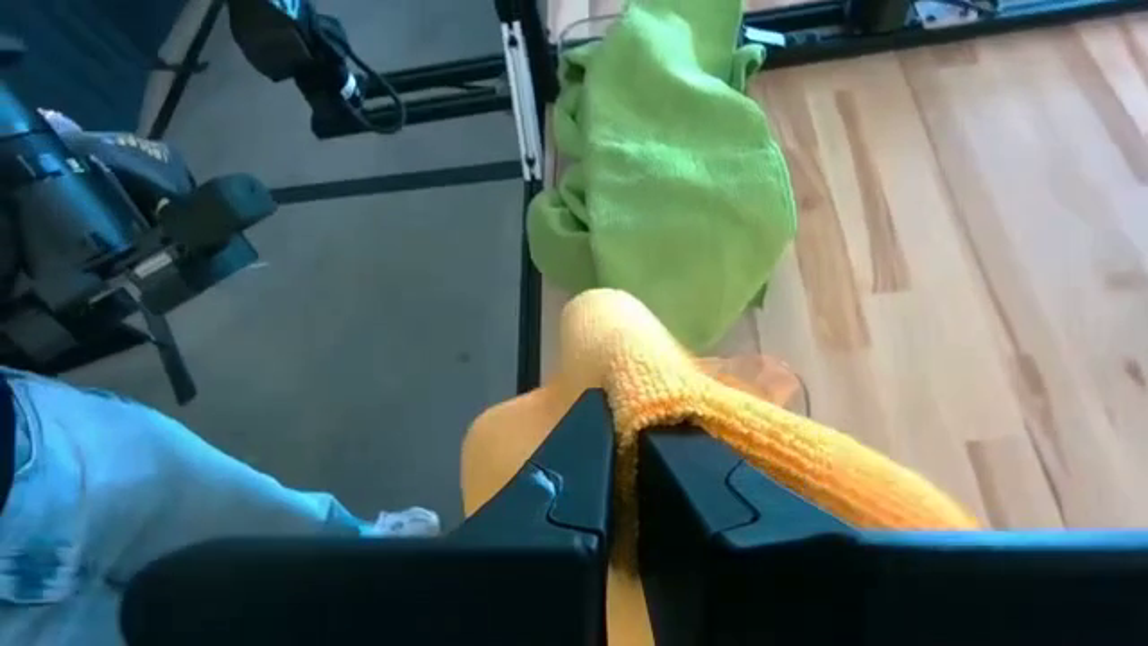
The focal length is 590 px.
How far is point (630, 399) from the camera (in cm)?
9.4
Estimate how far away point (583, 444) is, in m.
0.08
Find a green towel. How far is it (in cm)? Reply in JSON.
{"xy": [664, 223], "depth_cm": 41.4}
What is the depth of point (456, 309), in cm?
168.2
